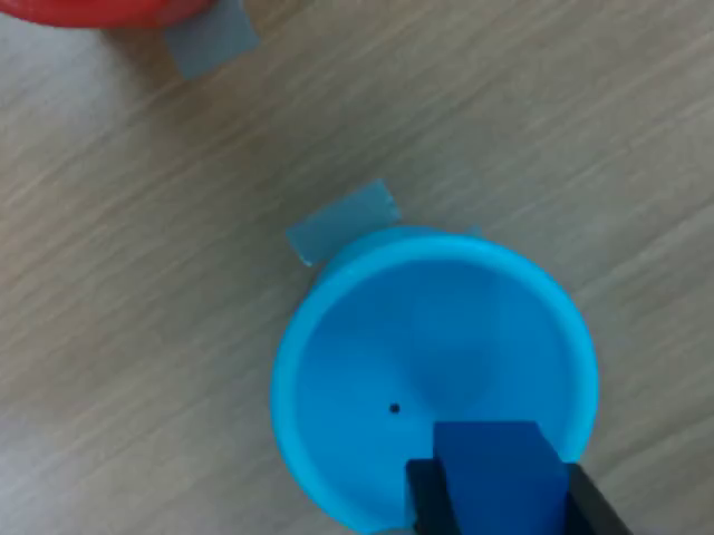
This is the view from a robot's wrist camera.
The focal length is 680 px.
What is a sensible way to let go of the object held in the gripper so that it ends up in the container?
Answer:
Center it over the opening, then release
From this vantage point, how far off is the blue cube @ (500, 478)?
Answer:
5.6 in
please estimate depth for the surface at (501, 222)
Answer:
10.7 in
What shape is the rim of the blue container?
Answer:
Round, like a circle
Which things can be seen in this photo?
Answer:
A blue cup, a blue block in dark gripper fingers, part of a red object, and pieces of tape on a wood-grain surface.
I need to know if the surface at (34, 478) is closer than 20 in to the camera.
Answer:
yes
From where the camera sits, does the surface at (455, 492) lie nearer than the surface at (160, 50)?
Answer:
yes
